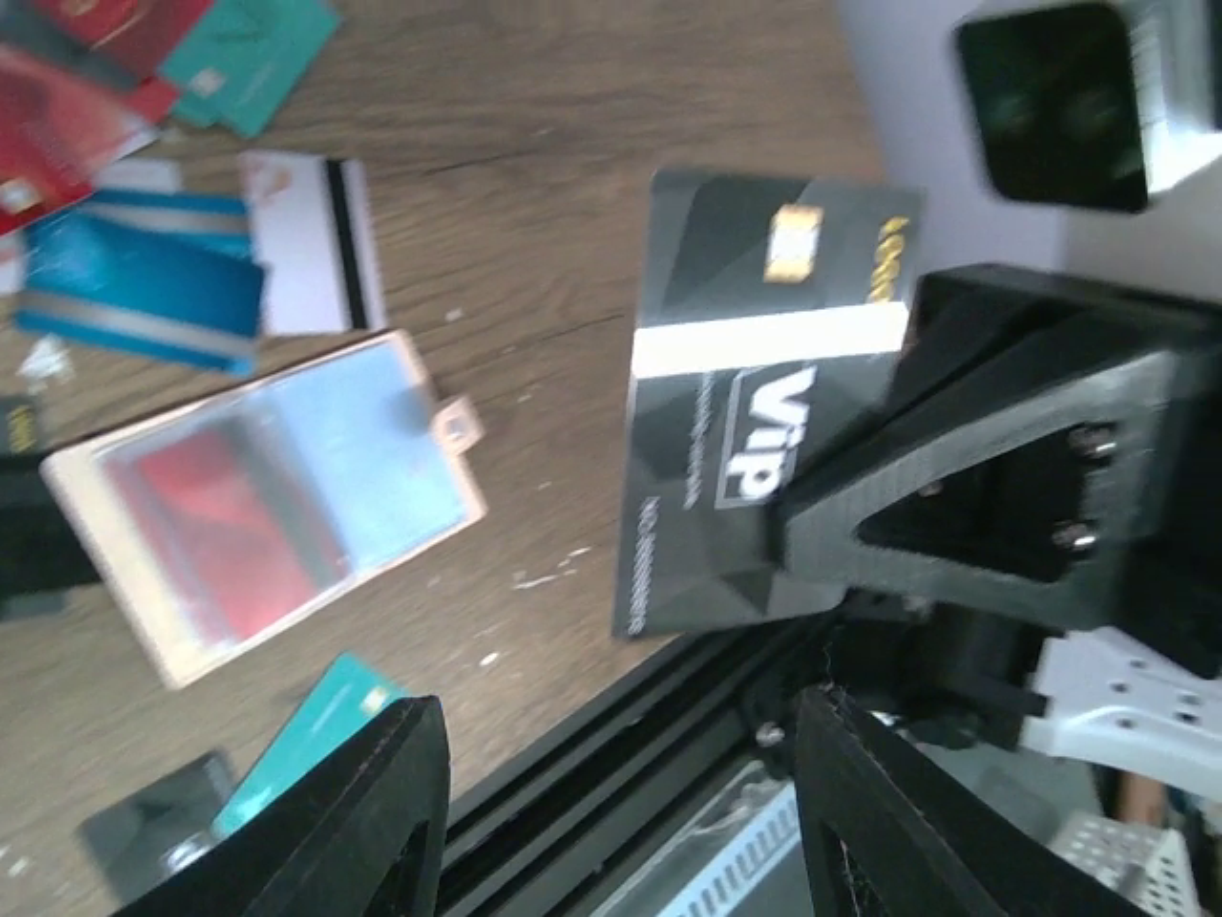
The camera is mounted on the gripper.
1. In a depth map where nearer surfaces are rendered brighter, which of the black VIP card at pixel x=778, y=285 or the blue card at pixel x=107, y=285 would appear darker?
the blue card
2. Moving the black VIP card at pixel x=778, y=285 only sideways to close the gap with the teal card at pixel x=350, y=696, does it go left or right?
left
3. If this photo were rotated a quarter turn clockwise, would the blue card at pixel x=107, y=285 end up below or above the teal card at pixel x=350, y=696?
above
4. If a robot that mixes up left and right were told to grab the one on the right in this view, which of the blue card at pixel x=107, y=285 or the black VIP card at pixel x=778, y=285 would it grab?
the blue card
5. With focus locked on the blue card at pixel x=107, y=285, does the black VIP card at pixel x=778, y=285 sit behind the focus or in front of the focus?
in front of the focus
